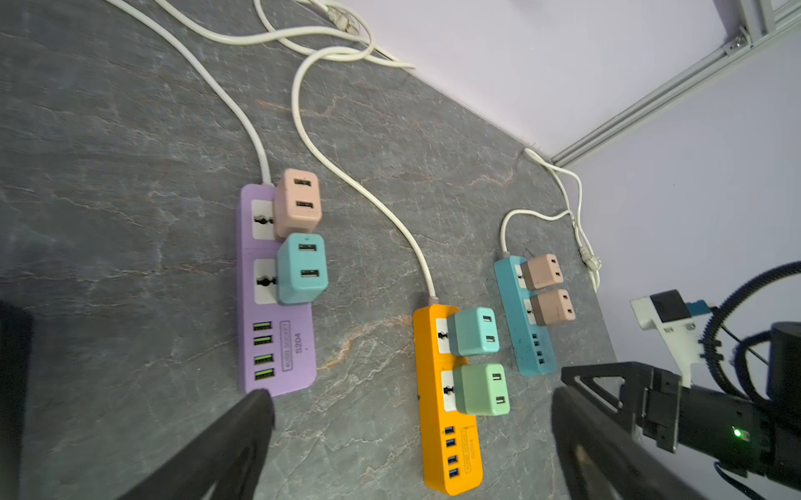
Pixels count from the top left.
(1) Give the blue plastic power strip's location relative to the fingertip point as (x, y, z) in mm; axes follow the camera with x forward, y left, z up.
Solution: (290, -173, -78)
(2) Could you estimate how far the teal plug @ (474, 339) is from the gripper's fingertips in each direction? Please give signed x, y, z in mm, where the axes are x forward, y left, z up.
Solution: (181, -67, -35)
